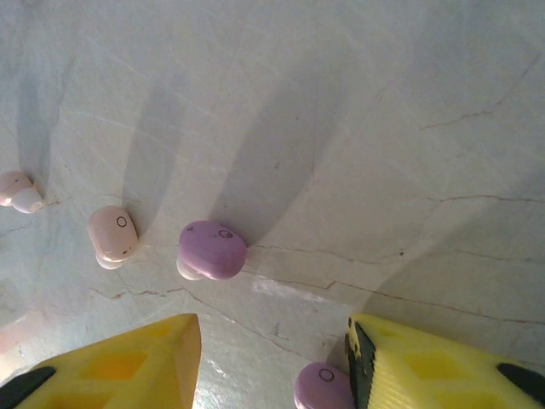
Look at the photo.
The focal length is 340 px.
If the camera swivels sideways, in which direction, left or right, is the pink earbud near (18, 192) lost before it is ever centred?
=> Right
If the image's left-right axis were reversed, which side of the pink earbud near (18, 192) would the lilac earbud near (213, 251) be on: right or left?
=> Left
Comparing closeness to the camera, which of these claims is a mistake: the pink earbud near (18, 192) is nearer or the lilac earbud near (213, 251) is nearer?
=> The pink earbud is nearer
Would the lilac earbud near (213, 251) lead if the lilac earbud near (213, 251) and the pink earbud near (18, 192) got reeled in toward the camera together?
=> Yes
